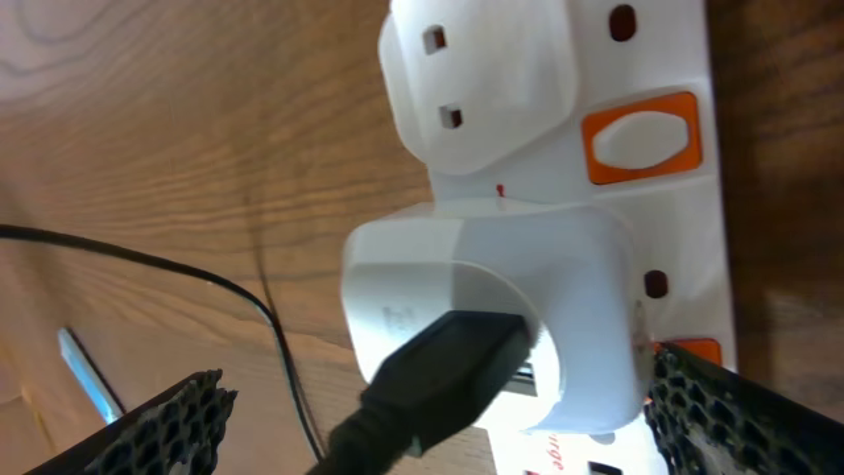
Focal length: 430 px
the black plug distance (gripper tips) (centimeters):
3.9
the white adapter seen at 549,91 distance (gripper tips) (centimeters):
7.1
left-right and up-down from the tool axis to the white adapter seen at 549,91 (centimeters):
2.7 right / 6.1 up
